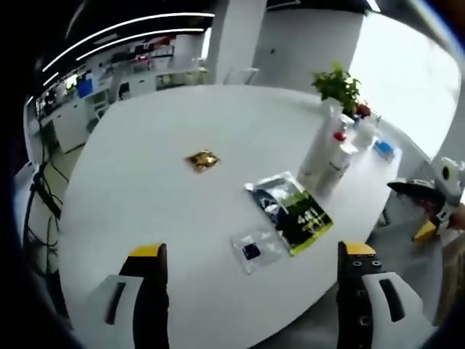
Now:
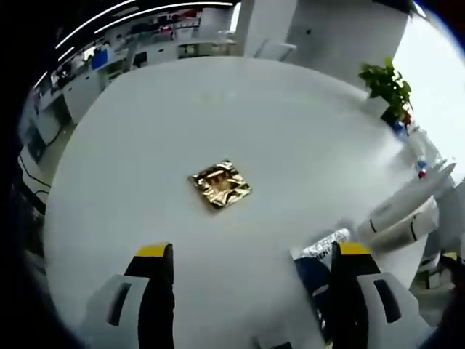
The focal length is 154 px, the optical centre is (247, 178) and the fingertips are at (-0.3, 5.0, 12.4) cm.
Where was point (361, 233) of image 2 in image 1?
[300, 177]
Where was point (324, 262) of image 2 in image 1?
[270, 192]
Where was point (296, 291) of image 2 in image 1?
[253, 209]
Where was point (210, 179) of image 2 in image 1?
[197, 158]
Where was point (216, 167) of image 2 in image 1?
[200, 152]
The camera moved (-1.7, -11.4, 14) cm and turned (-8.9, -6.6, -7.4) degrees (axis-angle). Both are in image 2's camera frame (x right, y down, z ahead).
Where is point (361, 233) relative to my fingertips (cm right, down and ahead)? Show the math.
In image 1: (300, 177)
Lens distortion: too large to triangulate
Depth ≈ 17.7 cm
Right of the camera ≈ 17.6 cm
Down from the camera ≈ 8.5 cm
Offset = (right, down, depth) - fingertips = (17.6, 8.5, 17.7) - (-0.3, 5.0, 12.4) = (17.9, 3.5, 5.3) cm
Between the fingers? no
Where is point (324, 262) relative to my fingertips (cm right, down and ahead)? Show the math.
In image 1: (270, 192)
Lens distortion: too large to triangulate
Depth ≈ 15.4 cm
Right of the camera ≈ 9.7 cm
Down from the camera ≈ 10.5 cm
Offset = (right, down, depth) - fingertips = (9.7, 10.5, 15.4) - (-0.3, 5.0, 12.4) = (10.0, 5.5, 3.0) cm
Between the fingers? no
